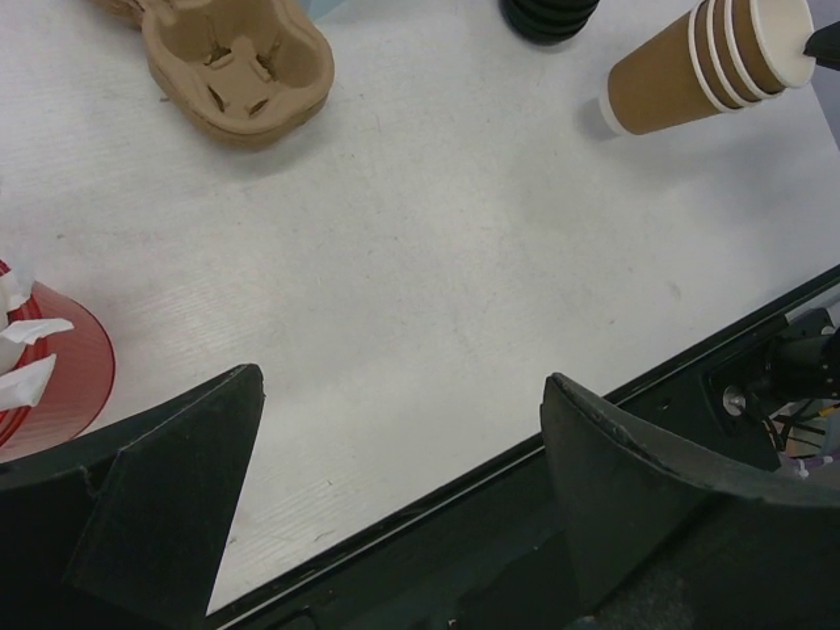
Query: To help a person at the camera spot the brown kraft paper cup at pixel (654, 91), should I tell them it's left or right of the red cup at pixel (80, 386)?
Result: right
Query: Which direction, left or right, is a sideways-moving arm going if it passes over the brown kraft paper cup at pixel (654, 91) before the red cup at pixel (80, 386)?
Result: left
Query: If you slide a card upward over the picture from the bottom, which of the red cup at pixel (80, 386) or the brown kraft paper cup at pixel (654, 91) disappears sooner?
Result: the red cup
